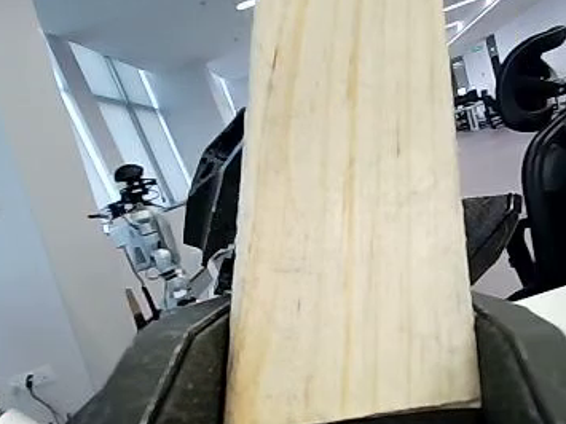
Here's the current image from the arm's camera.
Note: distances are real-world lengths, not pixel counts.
The spot at pixel column 286, row 192 lies at a distance from the spot at pixel column 321, row 34 of about 3.6cm.
Measured from the camera, the spot at pixel column 321, row 34 is 10.5cm away.
The camera sees the spot at pixel column 370, row 118 at a depth of 9.5cm.
Measured from the camera, the spot at pixel column 418, row 206 is 8.5cm away.
The image puts the spot at pixel column 450, row 125 at a depth of 9.3cm.
The spot at pixel column 244, row 177 is at a depth of 9.7cm.
